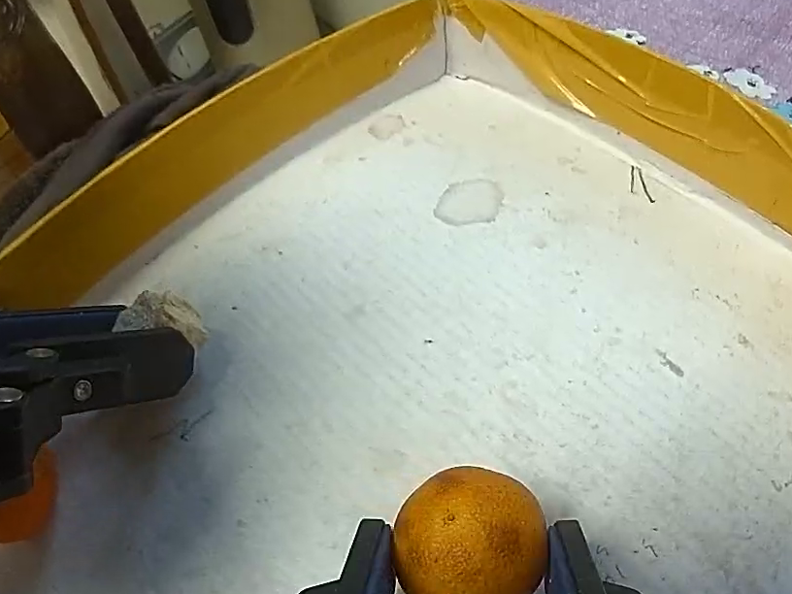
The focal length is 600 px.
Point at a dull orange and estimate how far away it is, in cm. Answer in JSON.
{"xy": [470, 559], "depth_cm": 10.4}
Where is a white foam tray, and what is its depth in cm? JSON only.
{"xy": [516, 316], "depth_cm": 16.6}
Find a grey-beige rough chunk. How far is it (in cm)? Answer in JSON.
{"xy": [169, 313], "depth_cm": 15.5}
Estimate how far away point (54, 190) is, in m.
0.534
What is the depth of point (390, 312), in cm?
17.0
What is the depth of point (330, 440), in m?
0.151
